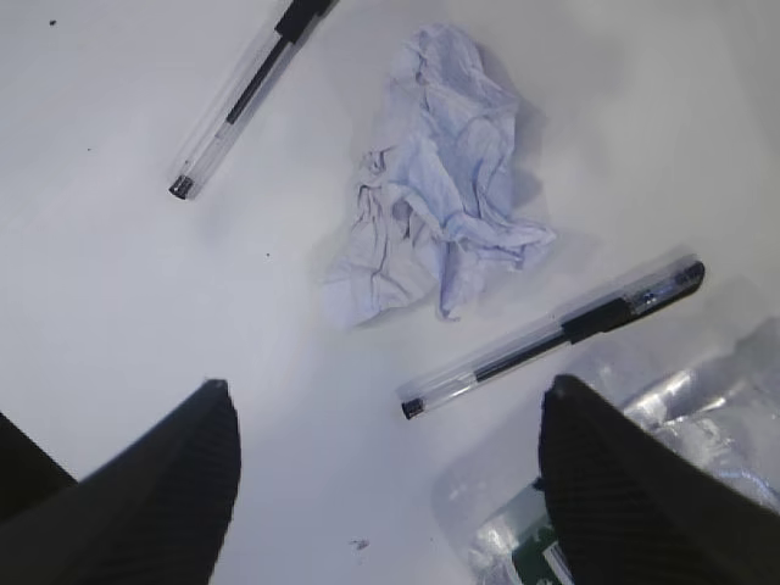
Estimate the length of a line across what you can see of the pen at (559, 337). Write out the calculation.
Actual span ≈ 14.9 cm
Edge pixels: (405, 412), (705, 268)
Apparent span = √((705 - 405)² + (412 - 268)²) = 333 px
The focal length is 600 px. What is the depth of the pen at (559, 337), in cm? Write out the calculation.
Depth = focal length × actual span / apparent span = 600 × 14.9 / 333 = 26.8 cm
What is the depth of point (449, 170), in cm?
22.2
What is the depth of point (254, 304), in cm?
27.4
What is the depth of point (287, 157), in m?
0.267
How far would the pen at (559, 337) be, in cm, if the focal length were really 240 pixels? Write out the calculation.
Depth = focal length × actual span / apparent span = 240 × 14.9 / 333 = 10.7 cm
